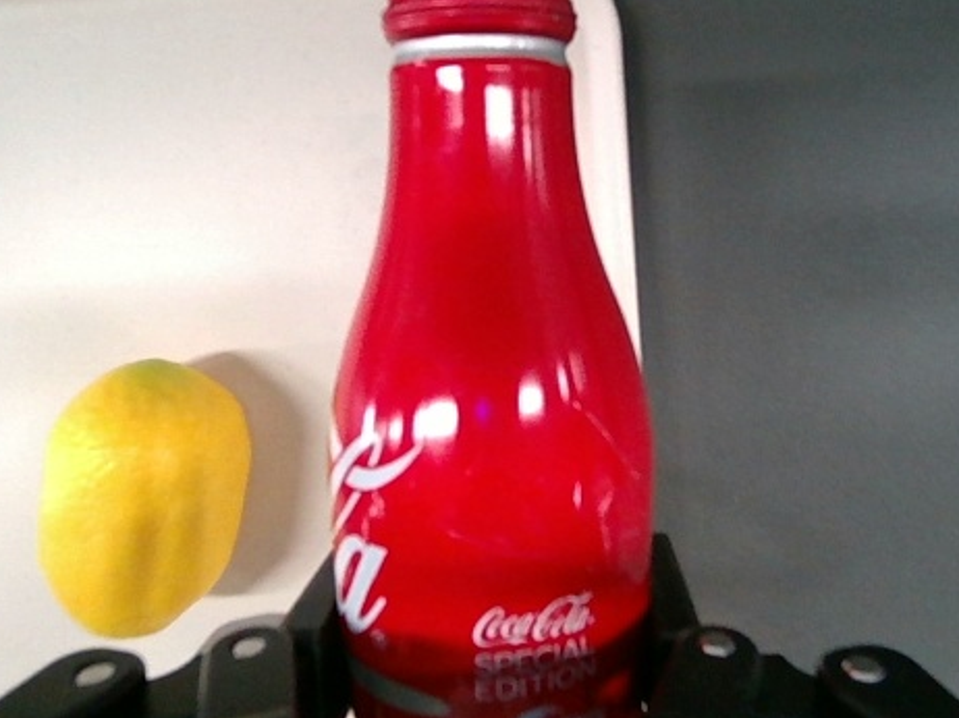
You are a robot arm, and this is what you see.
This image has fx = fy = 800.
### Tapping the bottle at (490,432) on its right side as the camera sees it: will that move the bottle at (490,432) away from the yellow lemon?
no

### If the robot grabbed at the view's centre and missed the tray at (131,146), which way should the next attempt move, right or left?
left

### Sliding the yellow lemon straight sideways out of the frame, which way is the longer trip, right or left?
right

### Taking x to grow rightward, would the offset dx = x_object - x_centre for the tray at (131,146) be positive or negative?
negative

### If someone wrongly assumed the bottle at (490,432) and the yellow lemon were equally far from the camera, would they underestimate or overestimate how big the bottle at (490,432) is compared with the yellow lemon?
overestimate

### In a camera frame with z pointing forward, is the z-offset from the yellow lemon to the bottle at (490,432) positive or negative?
negative

